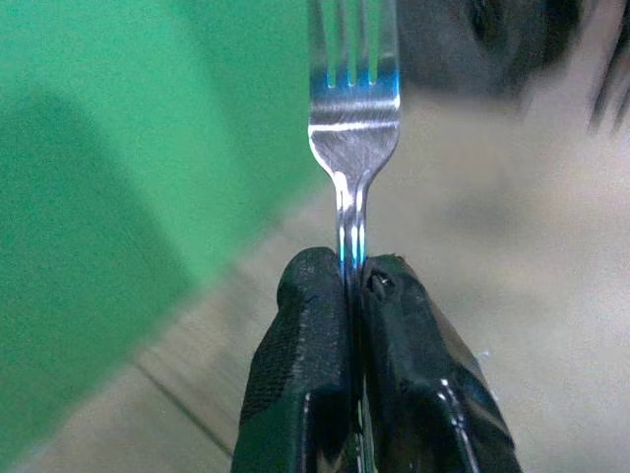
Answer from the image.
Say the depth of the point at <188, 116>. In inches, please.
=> 11.6 in.
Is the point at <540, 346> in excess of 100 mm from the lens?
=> Yes.
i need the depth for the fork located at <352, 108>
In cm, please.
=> 11.0 cm.
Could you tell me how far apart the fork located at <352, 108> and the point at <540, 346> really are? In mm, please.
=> 199 mm.
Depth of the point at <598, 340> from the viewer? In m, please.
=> 0.228 m.
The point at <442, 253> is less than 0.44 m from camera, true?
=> Yes.
